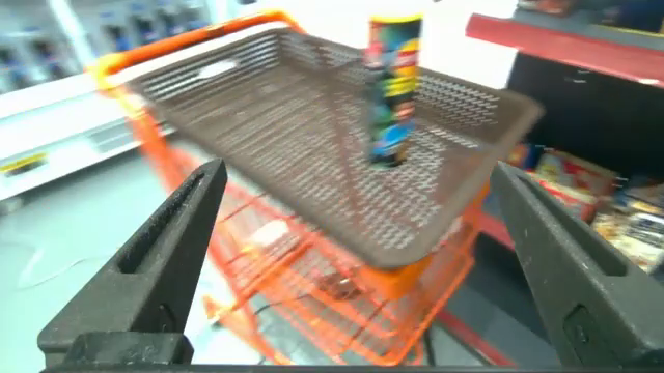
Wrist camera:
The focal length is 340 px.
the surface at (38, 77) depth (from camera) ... 142.5 centimeters
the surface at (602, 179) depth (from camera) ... 71.6 centimeters
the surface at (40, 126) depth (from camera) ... 143.4 centimeters
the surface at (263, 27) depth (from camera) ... 70.5 centimeters
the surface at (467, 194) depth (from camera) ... 35.2 centimeters
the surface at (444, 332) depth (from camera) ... 105.8 centimeters
